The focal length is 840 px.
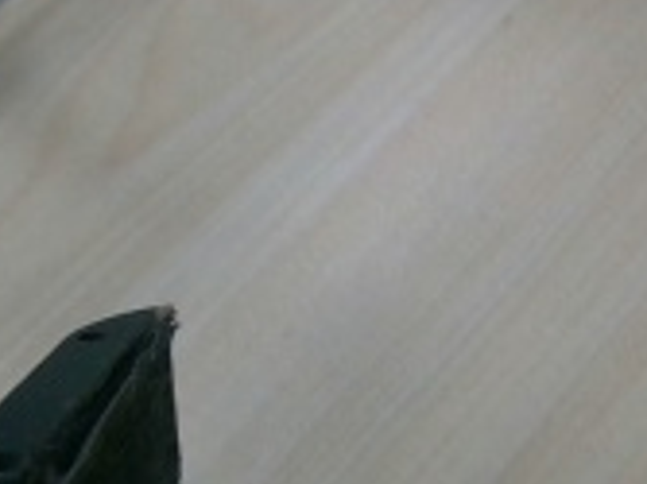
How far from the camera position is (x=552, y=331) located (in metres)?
0.207

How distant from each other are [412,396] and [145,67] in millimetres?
122

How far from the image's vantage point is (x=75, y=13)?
25.7 cm

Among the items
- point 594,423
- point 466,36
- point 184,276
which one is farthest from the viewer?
point 466,36

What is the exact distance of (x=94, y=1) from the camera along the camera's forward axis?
0.258 meters

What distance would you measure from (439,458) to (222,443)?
52 millimetres

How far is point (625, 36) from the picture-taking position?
0.241m

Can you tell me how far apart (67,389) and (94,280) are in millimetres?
147

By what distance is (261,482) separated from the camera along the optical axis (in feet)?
0.650

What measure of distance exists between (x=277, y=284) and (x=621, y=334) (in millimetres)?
89

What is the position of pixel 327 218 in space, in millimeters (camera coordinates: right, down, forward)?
(2, -6, 224)

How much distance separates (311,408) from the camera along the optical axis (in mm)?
204

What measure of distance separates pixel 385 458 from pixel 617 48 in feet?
0.443

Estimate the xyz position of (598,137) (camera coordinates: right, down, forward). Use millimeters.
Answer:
(76, -29, 228)

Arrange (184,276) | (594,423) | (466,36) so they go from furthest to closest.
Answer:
(466,36) > (184,276) > (594,423)

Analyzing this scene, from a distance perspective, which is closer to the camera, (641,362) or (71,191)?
(641,362)

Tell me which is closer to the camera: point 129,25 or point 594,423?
point 594,423

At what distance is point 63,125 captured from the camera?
0.792 feet

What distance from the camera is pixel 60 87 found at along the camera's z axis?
24.7 cm

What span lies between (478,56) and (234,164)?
0.076 m

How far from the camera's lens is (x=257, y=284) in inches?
8.59

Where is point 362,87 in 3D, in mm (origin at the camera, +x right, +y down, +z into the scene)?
(11, -43, 240)

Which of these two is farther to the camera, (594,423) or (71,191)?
(71,191)
